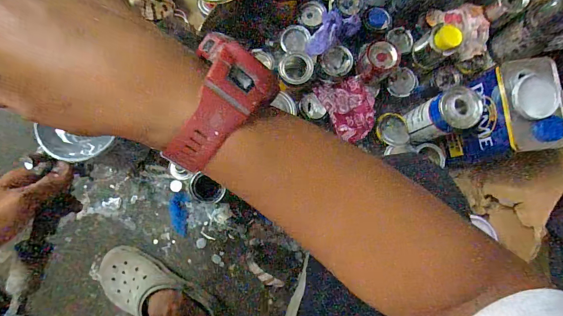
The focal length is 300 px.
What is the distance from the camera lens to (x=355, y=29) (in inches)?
28.34

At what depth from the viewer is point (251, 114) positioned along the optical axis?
0.537 feet

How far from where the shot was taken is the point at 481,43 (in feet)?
2.359

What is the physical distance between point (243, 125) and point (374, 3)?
689 mm

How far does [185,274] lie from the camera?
27.57 inches

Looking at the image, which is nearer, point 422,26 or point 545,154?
point 545,154

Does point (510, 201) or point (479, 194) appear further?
point (479, 194)

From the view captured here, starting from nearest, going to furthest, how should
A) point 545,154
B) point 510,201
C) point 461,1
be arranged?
point 545,154 < point 510,201 < point 461,1

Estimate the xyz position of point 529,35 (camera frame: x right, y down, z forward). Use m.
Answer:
(0.559, -0.276, 0.688)

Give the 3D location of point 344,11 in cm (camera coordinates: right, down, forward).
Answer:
(14.4, -33.8, 70.0)

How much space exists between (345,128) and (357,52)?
206 millimetres

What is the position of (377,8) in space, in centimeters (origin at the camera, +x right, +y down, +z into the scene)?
(22.6, -35.3, 71.6)

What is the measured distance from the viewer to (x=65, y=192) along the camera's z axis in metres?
0.386

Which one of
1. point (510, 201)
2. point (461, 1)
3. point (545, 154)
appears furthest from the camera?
point (461, 1)

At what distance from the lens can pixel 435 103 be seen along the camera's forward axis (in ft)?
1.966

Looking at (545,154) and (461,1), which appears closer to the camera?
(545,154)

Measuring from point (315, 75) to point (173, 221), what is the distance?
475 millimetres

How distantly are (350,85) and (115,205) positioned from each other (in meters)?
0.614

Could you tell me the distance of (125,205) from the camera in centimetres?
71.4

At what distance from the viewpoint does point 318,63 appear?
26.60 inches

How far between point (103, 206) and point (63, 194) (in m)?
0.369

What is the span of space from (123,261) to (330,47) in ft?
2.142

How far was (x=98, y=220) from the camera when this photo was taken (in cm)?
71.1
